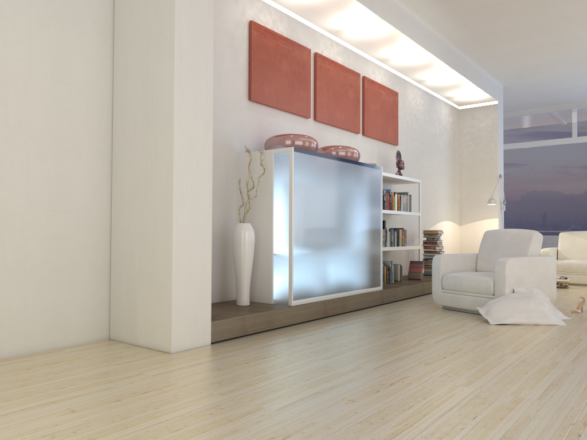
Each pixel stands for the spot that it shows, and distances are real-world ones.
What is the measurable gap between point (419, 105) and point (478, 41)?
4.34 feet

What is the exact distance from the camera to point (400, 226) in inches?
301

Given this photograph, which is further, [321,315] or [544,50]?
[544,50]

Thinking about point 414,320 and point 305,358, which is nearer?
point 305,358

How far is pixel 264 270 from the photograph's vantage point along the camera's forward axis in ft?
15.2

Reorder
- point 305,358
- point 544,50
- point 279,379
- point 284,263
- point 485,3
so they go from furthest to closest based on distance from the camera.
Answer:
point 544,50 > point 485,3 > point 284,263 > point 305,358 > point 279,379

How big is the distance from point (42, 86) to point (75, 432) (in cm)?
238

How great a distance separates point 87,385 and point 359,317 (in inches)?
110

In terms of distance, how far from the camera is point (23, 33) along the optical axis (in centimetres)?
334

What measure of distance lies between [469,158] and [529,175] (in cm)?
740

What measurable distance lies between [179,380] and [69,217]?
1531mm

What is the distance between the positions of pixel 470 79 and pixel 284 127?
13.6ft

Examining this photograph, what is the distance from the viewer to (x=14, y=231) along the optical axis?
10.7ft

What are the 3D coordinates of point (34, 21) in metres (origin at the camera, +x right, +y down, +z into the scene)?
(-1.73, -1.32, 3.39)

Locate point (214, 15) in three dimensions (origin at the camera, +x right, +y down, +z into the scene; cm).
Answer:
(-72, -188, 467)

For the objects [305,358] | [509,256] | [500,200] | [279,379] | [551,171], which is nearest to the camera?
[279,379]

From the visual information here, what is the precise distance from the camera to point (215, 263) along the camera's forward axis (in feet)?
15.2

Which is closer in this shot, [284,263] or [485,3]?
[284,263]

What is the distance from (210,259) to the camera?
3638mm

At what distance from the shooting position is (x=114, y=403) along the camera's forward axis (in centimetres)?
238

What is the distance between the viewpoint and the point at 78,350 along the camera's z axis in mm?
3426

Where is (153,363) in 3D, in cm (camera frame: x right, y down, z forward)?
(-85, 88, 311)

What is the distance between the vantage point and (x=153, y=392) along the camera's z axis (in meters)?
2.55
